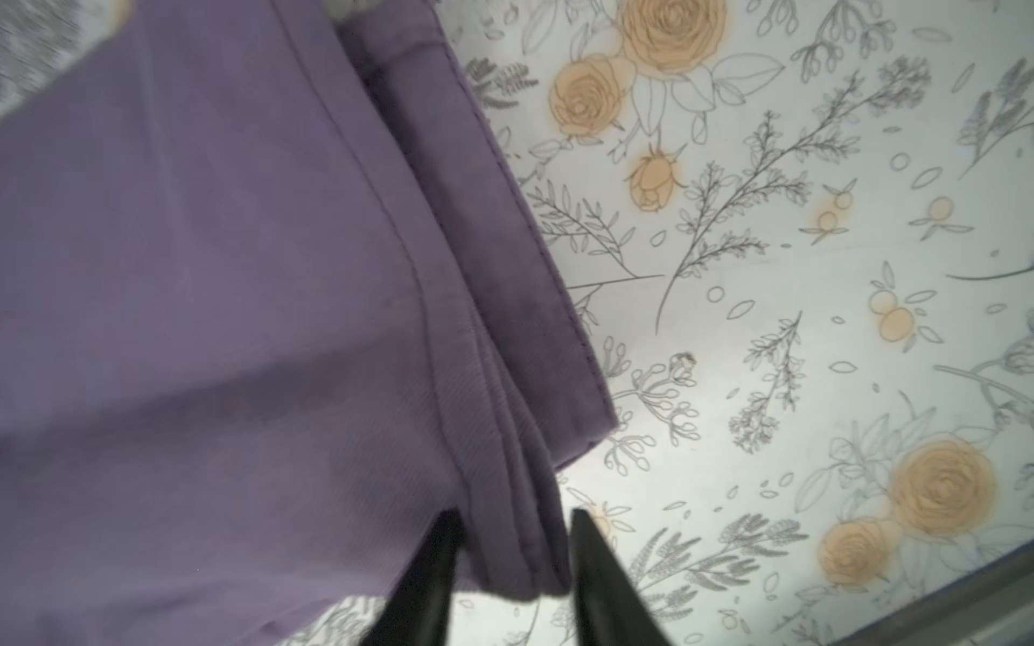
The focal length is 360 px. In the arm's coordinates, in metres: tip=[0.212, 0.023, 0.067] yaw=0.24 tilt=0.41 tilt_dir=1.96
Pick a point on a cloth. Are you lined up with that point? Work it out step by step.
Cloth: pixel (224, 335)
Going straight down, the gripper lands at: (523, 444)
Error right in the picture: about -0.094 m
Error up in the picture: about 0.045 m
Picture right, in the arm's axes = (cos(yaw), sin(yaw)) = (cos(0.24), sin(0.24)) = (0.971, 0.238)
Picture up, in the arm's axes = (-sin(yaw), cos(yaw)) = (-0.238, 0.971)
Move = error right * picture right + error up * picture up = -0.094 * (0.971, 0.238) + 0.045 * (-0.238, 0.971) = (-0.102, 0.021) m
Target = tip + move = (0.212, 0.023) + (-0.102, 0.021) = (0.110, 0.044) m
Distance to move = sqrt((-0.102)^2 + 0.021^2) = 0.104 m
Lined up (within 0.02 m)? 0.104 >= 0.02, so no
